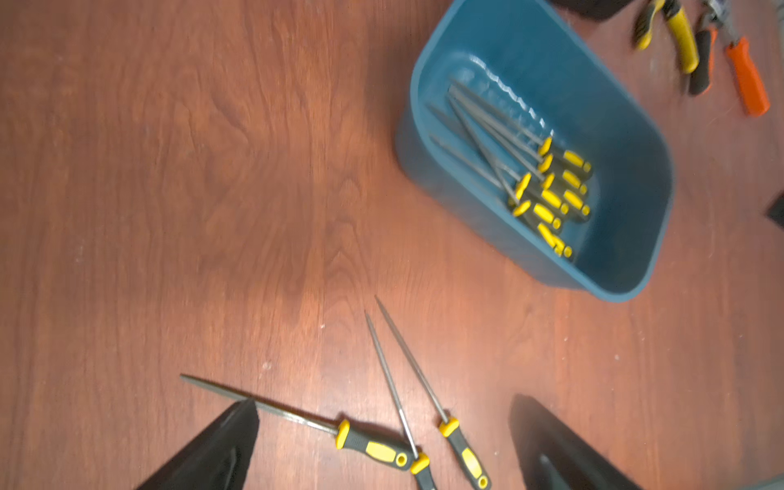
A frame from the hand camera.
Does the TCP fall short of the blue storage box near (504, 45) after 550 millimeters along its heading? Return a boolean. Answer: False
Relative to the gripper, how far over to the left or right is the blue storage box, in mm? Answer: right by 106
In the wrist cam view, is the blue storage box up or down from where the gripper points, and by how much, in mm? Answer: up by 130
